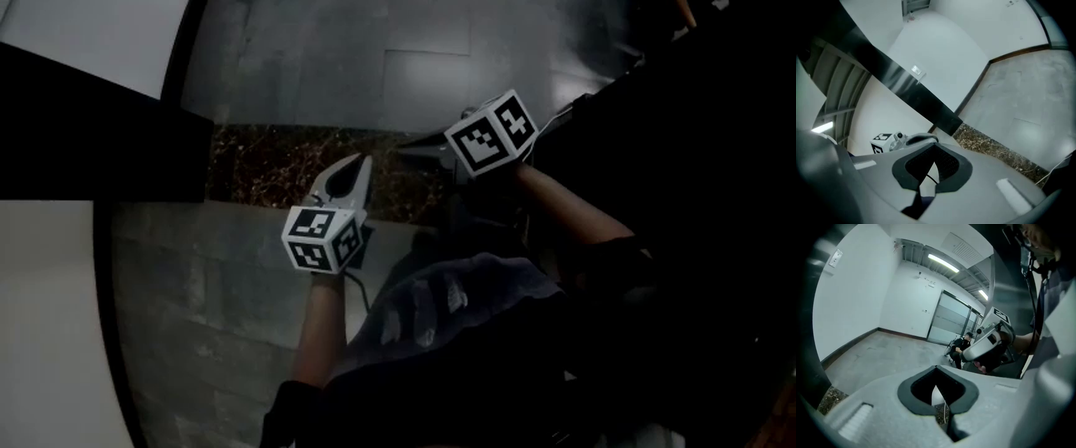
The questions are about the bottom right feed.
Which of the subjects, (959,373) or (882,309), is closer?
(959,373)

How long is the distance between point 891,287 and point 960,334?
414.4 cm

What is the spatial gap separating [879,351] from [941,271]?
3.83 meters

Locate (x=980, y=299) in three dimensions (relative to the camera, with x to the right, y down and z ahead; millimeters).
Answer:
(2758, -2228, 3379)

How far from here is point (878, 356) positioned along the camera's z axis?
1.15 m

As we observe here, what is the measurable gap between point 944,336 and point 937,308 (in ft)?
4.61

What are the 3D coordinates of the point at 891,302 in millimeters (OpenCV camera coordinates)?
(-1789, -1340, 2191)

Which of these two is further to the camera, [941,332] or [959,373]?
[941,332]

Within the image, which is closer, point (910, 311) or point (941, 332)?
point (910, 311)

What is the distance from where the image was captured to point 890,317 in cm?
235.7

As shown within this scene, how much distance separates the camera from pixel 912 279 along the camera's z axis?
2155 millimetres

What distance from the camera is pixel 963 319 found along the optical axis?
139.99 inches

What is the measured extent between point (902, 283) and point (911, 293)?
0.61 m

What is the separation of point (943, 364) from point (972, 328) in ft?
10.99

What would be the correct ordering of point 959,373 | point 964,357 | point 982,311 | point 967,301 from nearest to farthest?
point 959,373 → point 964,357 → point 967,301 → point 982,311

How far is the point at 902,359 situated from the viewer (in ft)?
4.66

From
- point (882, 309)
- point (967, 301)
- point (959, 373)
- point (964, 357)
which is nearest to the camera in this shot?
point (959, 373)

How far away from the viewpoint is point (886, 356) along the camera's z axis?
125.9 centimetres

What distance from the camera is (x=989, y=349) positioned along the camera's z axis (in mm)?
104

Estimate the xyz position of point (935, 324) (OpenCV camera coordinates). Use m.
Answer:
(-0.021, -0.556, 3.112)

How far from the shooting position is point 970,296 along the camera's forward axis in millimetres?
3277

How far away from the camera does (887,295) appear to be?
6.701ft

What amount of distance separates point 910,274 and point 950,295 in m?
2.09
